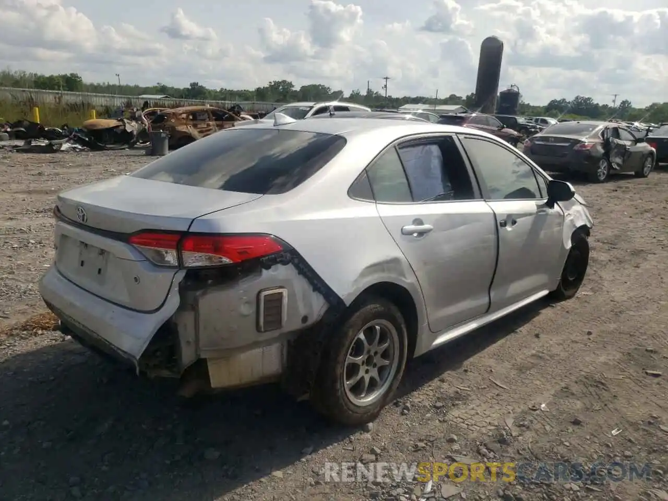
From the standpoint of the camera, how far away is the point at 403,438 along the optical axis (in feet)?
10.6

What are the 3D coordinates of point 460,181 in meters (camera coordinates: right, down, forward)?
(0.86, -0.47, 3.93)

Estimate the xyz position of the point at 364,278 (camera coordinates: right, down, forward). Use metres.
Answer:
(0.16, 0.15, 3.01)

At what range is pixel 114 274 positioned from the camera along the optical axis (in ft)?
9.34

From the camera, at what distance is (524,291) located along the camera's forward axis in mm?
4516

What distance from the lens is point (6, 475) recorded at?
2779 mm

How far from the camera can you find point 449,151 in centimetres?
395

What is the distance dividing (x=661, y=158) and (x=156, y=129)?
16498mm

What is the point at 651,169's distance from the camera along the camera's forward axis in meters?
16.5

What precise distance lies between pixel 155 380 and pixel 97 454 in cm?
60

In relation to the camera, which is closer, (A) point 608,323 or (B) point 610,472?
(B) point 610,472

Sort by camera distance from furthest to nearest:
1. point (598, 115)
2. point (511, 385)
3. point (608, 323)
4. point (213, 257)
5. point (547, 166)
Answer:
point (598, 115) → point (547, 166) → point (608, 323) → point (511, 385) → point (213, 257)

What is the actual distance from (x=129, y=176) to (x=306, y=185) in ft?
4.29

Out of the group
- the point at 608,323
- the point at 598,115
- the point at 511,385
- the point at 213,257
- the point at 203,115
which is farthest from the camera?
the point at 598,115

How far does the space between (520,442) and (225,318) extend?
1.82 metres

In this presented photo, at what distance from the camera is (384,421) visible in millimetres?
3395

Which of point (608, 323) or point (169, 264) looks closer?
point (169, 264)

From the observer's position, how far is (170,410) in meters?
3.39

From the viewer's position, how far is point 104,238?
2877 mm

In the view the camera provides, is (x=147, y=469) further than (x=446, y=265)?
No

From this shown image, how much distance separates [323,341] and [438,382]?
1.30m

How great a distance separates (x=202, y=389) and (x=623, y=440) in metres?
2.36

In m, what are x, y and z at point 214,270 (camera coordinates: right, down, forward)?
(-0.54, 0.09, 2.59)
